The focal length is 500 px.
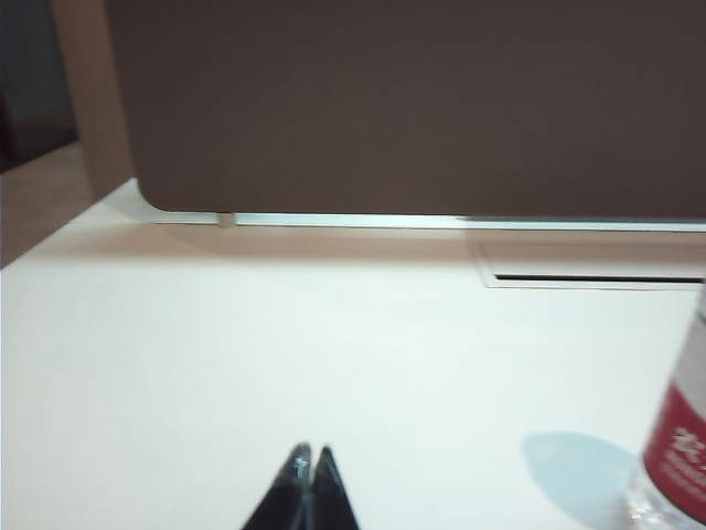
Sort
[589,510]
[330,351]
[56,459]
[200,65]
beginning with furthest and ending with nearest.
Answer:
[200,65]
[330,351]
[56,459]
[589,510]

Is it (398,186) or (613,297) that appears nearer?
(613,297)

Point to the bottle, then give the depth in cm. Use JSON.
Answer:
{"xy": [676, 441], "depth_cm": 23.0}

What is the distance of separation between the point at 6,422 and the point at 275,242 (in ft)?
1.097

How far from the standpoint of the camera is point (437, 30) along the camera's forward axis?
0.518 m

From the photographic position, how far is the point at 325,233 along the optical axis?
2.096 feet

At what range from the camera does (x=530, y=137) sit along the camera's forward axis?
0.575 meters

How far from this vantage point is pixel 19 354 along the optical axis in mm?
406

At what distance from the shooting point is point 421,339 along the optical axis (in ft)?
1.403

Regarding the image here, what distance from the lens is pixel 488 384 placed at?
14.74 inches

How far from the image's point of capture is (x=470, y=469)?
0.303m

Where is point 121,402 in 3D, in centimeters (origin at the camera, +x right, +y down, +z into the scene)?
(-17.0, 9.6, 35.6)

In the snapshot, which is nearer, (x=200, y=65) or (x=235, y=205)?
(x=200, y=65)

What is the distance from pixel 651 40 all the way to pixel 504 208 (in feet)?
0.746

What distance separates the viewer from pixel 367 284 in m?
0.518

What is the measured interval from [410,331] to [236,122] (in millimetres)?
320

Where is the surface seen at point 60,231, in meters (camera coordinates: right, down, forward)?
(-0.387, -0.045, 0.644)

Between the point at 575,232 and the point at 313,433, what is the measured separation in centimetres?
46.4
